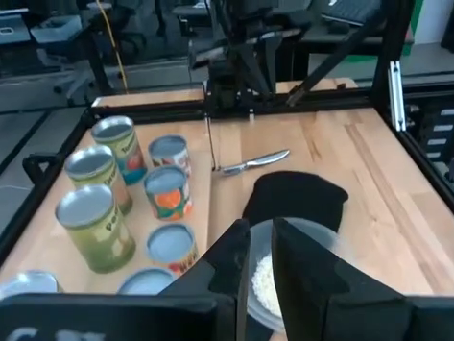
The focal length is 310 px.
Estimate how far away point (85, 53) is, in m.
2.037
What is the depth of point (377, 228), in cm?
48.3
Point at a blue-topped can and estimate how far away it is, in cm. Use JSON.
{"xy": [114, 134], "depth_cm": 49.3}
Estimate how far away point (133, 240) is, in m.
0.436
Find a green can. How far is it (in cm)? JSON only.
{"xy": [88, 215], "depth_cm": 35.3}
